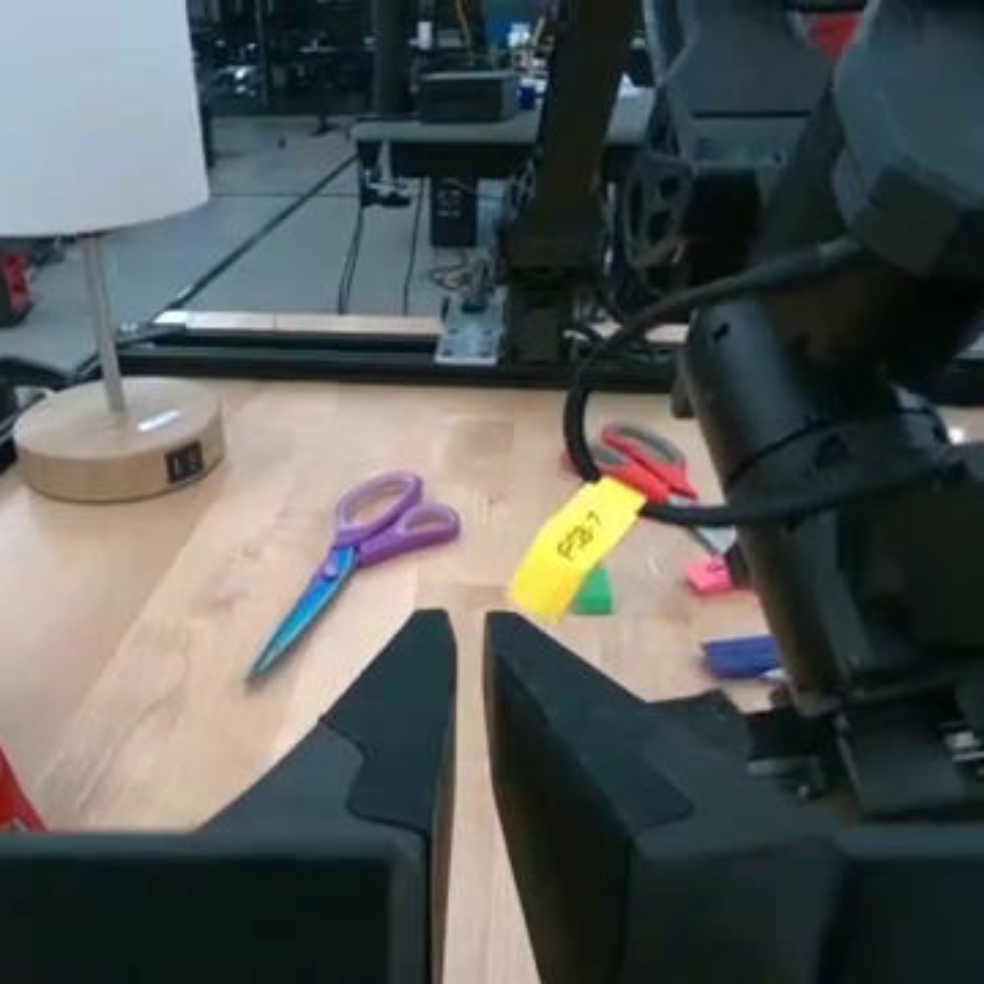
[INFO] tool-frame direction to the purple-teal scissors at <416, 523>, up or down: down
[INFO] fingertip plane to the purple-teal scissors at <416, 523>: 39.6 centimeters
